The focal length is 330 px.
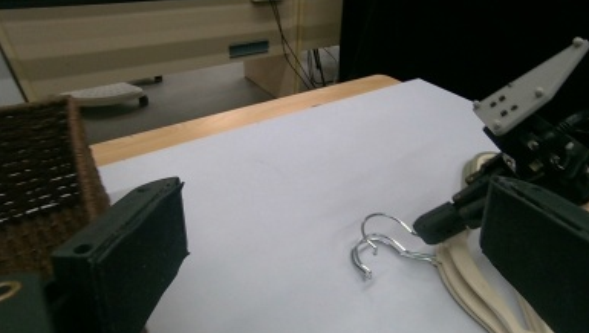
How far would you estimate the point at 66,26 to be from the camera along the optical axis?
1.163 metres

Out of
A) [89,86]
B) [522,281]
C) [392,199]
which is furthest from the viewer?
[89,86]

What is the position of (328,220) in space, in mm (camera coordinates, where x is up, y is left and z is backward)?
(-59, -37, -358)

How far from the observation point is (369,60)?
1.530m

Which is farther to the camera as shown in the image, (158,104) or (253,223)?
(158,104)

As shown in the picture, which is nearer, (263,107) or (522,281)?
(522,281)

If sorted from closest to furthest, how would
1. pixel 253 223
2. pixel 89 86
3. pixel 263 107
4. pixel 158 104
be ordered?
pixel 253 223, pixel 263 107, pixel 89 86, pixel 158 104

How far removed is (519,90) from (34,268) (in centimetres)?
42.0

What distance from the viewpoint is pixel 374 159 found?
45.7cm

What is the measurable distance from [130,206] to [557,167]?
27.2 centimetres

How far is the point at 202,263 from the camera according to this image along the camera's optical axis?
0.307m

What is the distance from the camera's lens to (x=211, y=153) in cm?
45.4

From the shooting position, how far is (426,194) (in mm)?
398

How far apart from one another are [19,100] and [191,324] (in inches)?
51.08

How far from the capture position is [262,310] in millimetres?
271

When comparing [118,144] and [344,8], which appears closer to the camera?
[118,144]

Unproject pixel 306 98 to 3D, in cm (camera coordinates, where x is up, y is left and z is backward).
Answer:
(13.2, -2.4, -64.8)

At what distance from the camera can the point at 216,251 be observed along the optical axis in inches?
12.59

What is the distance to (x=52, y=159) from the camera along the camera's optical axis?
1.067 ft

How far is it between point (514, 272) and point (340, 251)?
25.1 cm

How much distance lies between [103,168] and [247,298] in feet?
0.872

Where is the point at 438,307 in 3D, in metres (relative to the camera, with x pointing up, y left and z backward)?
(-0.121, -0.123, -0.278)

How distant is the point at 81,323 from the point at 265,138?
1.432 feet
